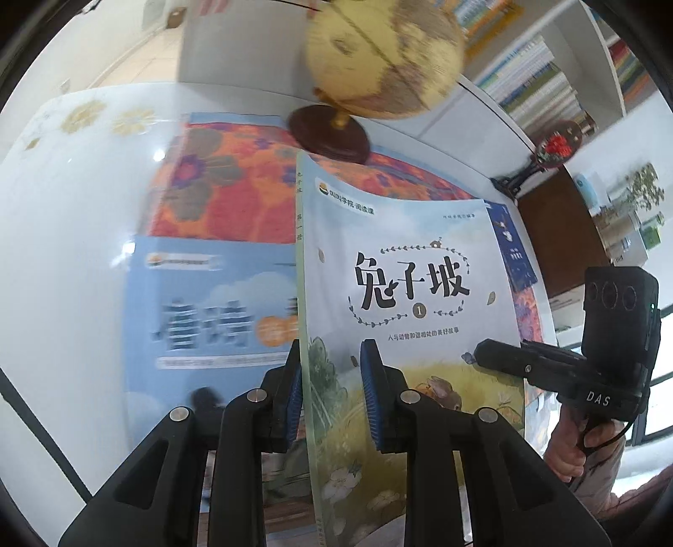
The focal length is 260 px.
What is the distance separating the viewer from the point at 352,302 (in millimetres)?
137

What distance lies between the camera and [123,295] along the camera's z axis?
16.9 cm

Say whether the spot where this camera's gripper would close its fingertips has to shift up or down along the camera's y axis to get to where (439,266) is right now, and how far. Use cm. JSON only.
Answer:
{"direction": "up", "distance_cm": 4.4}

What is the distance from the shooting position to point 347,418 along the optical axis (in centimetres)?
11.8

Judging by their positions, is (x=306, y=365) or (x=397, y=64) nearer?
(x=306, y=365)

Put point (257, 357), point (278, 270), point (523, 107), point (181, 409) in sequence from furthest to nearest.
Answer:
point (523, 107), point (278, 270), point (257, 357), point (181, 409)

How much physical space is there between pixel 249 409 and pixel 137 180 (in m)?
0.28

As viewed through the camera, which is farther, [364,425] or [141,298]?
[141,298]

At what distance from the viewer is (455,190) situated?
1.547 ft

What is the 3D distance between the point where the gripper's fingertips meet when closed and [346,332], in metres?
0.01

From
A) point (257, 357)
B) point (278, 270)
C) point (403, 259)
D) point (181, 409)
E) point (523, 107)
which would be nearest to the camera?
point (181, 409)

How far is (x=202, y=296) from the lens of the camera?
0.20 metres

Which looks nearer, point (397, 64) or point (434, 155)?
point (397, 64)

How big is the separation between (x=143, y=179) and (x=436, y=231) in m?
0.29

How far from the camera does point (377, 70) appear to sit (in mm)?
183

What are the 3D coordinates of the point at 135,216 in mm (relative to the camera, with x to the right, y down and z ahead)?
(-196, -63, 194)

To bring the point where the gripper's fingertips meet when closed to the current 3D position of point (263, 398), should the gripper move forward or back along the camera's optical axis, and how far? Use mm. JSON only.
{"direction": "back", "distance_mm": 54}

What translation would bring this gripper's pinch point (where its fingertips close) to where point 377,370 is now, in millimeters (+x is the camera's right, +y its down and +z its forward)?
(16, -1, -37)

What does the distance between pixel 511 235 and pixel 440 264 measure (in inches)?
20.22

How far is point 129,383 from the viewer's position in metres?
0.15

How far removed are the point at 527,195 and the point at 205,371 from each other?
99.2 centimetres

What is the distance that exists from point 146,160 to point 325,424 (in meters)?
0.32

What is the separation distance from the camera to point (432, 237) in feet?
0.57

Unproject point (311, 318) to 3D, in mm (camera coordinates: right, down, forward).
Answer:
(-10, 17, 118)

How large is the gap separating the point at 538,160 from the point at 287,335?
2.667 feet

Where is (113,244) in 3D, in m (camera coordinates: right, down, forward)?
(-0.208, -0.034, 0.176)

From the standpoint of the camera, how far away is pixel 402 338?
0.482ft
